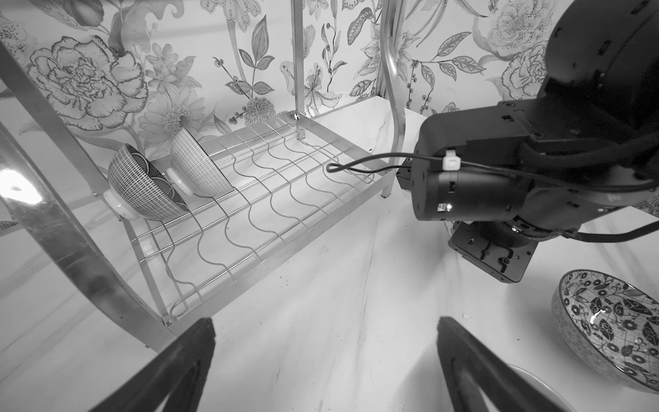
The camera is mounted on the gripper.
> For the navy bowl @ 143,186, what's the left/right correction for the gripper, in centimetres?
22.2 left
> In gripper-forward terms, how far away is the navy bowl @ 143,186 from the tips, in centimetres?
20.2
